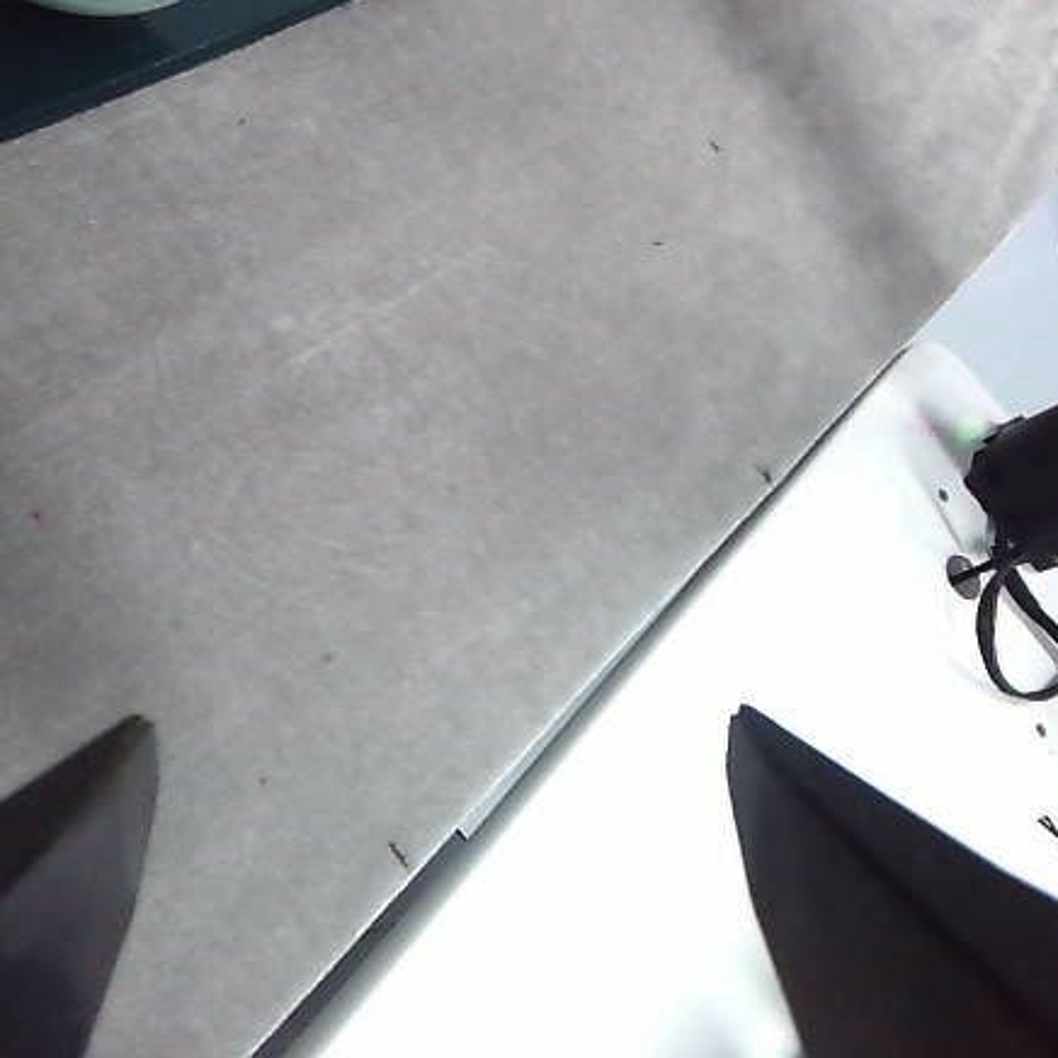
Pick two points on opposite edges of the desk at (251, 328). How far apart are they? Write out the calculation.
Physical size ~ 25.3 cm
Edge pixels: (43, 132), (606, 663)
Size in pixels = sqrt((606 - 43)**2 + (663 - 132)**2) = 774 px
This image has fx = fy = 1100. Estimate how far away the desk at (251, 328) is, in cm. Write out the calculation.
Distance from the camera = focal length * physical size / size in pixels = 1100 * 25.3 / 774 = 36.0 cm
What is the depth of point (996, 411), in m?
0.53
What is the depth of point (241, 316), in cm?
35.8
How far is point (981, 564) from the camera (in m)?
0.48
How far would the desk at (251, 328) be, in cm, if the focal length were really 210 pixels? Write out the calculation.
Distance from the camera = focal length * physical size / size in pixels = 210 * 25.3 / 774 = 6.9 cm
